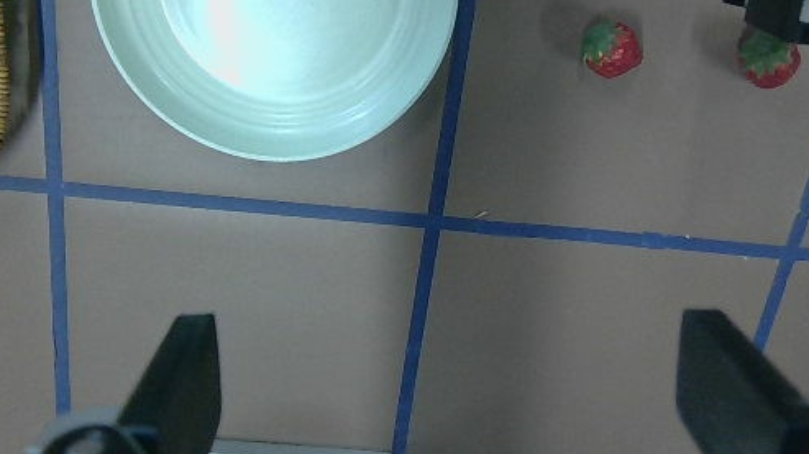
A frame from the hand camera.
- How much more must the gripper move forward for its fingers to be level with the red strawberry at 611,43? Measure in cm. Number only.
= 28
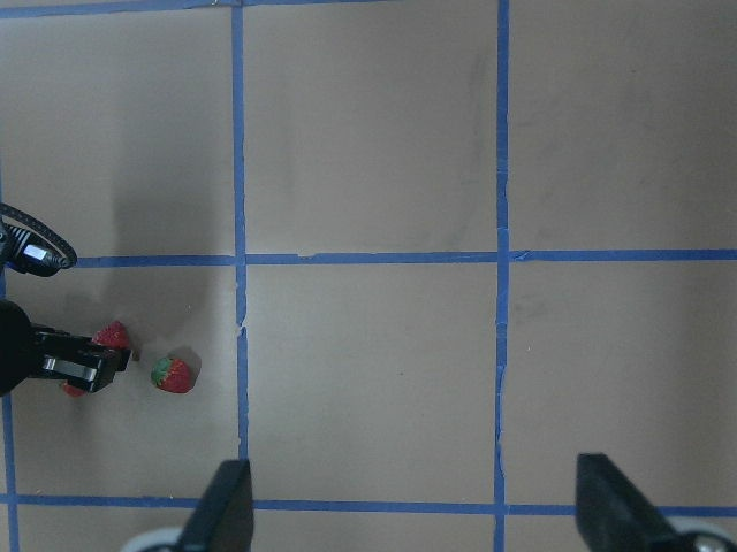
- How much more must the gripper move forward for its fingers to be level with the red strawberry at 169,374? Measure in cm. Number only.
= 31
